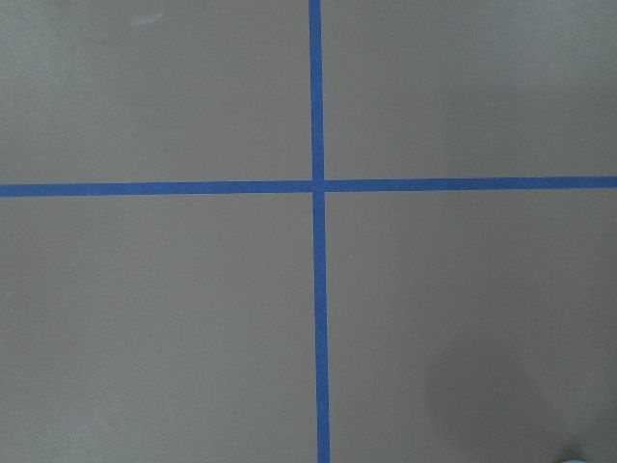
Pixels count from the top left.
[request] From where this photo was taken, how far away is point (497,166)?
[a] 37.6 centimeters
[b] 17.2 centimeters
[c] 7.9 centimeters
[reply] a
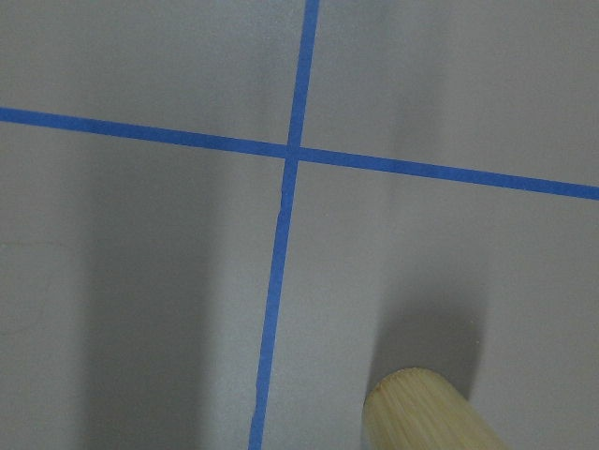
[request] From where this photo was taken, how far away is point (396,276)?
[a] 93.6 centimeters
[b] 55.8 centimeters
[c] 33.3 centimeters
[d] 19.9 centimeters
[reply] c
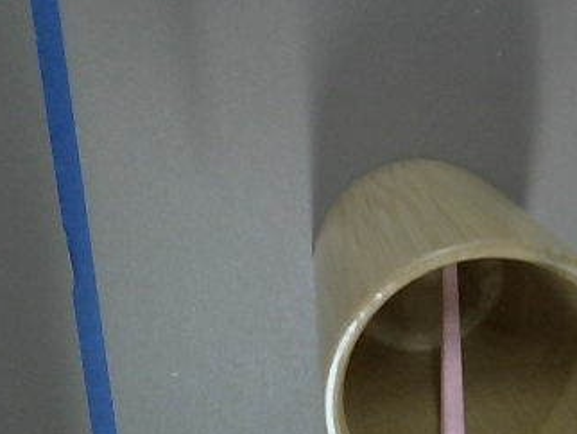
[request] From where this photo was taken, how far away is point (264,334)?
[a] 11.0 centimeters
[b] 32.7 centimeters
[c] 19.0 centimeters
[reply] b
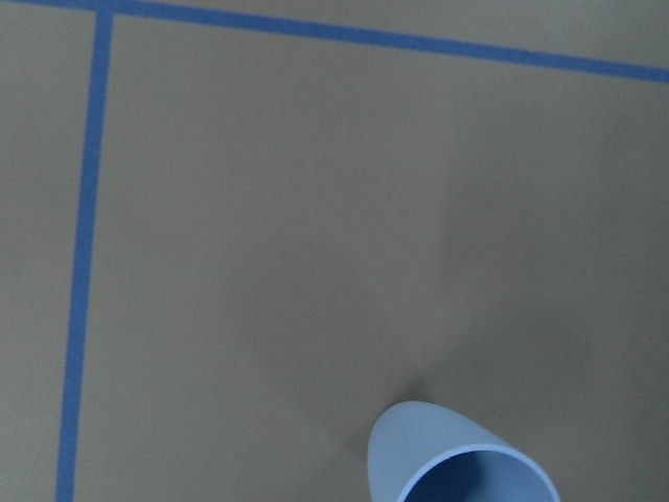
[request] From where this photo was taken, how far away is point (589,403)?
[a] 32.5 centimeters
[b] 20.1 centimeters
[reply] a
